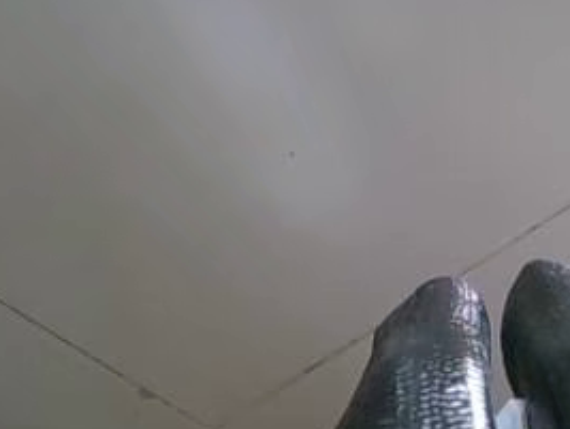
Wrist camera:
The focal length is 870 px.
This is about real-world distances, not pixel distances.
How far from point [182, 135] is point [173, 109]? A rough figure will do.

9 millimetres

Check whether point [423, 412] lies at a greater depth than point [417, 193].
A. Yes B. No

B. No

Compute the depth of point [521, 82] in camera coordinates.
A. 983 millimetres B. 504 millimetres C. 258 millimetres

C. 258 millimetres

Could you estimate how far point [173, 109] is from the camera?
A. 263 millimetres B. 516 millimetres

A. 263 millimetres

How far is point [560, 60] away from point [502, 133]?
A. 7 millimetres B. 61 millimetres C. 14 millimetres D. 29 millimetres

D. 29 millimetres

